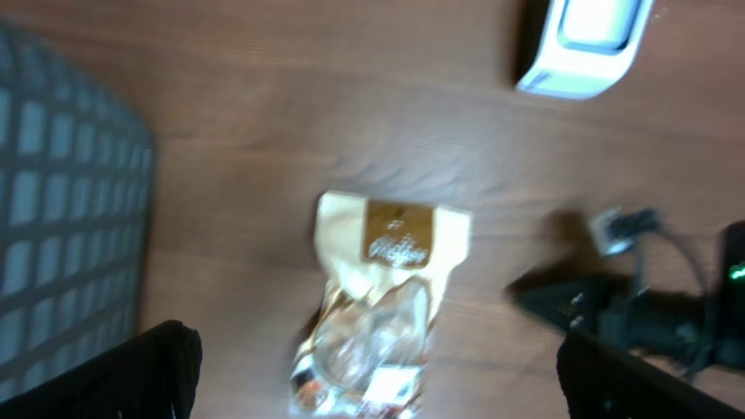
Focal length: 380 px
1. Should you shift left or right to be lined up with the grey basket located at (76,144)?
left
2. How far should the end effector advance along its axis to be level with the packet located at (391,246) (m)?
0.254 metres
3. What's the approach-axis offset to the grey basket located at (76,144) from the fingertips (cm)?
15.9 centimetres
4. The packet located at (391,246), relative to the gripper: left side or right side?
right
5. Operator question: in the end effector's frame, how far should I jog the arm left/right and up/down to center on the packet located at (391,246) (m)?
0.017 metres to the right, 0.127 metres down
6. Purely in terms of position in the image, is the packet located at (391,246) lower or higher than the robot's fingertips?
higher
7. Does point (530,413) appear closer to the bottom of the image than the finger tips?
yes
